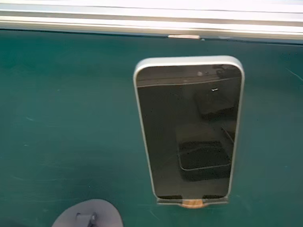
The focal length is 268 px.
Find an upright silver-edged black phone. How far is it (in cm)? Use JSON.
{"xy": [189, 129], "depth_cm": 19.7}
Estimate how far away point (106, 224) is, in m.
0.29
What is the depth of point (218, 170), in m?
0.23
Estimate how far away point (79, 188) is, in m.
0.31
